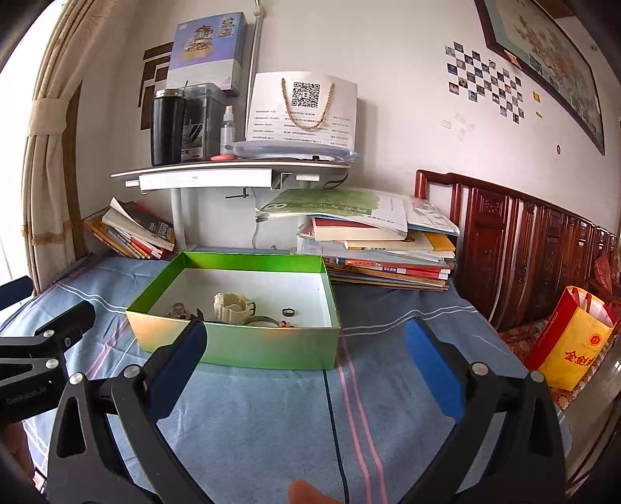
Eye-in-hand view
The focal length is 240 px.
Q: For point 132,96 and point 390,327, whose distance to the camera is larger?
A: Point 132,96 sits farther back.
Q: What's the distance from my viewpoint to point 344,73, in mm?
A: Estimated at 520 mm.
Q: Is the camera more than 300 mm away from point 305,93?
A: Yep
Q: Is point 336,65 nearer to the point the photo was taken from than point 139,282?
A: Nope
